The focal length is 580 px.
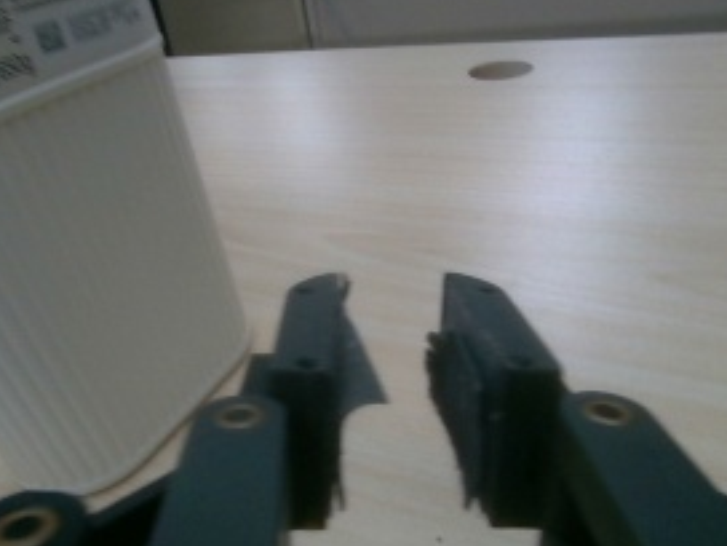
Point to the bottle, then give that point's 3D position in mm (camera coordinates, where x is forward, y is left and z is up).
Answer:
(25, 231), at (143, 85, 10)

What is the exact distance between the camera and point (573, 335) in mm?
214

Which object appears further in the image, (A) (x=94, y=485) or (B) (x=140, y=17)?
(A) (x=94, y=485)

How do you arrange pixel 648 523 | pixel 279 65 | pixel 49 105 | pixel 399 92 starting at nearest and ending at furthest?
pixel 648 523 → pixel 49 105 → pixel 399 92 → pixel 279 65

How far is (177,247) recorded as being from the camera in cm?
18.5

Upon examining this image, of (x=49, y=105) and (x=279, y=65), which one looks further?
(x=279, y=65)

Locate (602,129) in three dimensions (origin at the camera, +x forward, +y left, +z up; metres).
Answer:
(0.350, -0.141, 0.084)

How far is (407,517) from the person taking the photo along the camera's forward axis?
0.534 ft

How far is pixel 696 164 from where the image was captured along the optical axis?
0.990 ft

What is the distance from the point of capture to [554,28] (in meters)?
1.590

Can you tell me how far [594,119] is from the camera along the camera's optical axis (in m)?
0.366

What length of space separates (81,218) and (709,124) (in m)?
0.335

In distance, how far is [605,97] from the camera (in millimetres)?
389

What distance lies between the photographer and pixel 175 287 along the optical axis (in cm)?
18.6

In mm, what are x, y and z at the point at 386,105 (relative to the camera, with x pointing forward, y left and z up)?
(439, -16, 125)

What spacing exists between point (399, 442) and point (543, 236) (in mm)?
130

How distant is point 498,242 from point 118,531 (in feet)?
0.756

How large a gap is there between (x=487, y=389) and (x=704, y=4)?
1.709m
